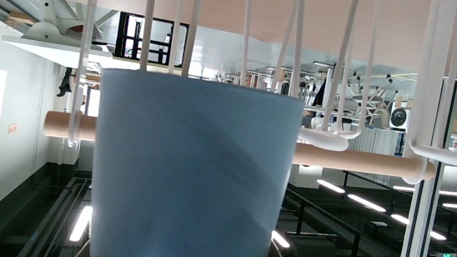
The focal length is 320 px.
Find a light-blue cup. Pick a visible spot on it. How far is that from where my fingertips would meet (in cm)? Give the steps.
Where the fingertips would meet: at (182, 245), depth ≈ 16.4 cm
Light-blue cup: at (193, 154), depth ≈ 9.8 cm
Ahead = object depth - fingertip depth = 9.8 - 16.4 = -6.6 cm
Right of the fingertips ≈ 0.8 cm
Down from the fingertips ≈ -5.3 cm
Straight-line distance = sqrt(ahead^2 + right^2 + down^2) = sqrt((-6.6)^2 + 0.8^2 + (-5.3)^2) = 8.5 cm
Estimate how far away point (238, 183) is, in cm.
10.3
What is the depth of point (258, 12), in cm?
48.0
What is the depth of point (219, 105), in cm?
9.5
